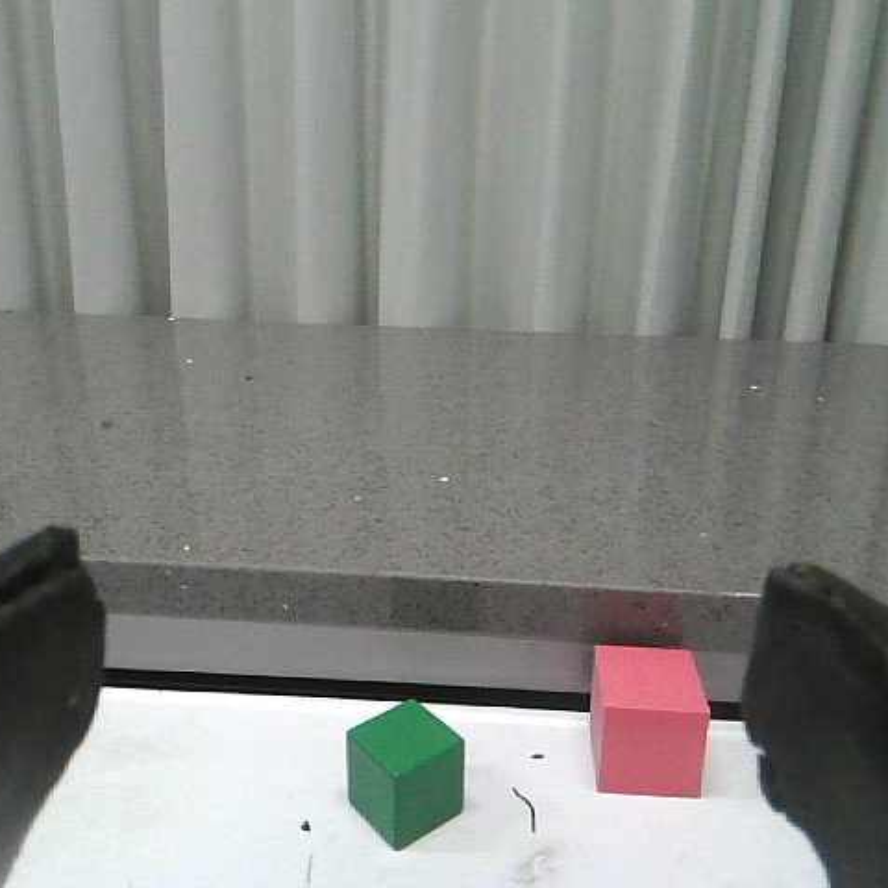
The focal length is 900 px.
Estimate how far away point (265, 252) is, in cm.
120.8
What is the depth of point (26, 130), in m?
1.19
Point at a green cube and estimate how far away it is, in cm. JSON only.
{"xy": [402, 753], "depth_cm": 49.2}
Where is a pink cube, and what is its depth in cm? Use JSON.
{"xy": [650, 707], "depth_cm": 51.5}
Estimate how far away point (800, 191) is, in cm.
111.4
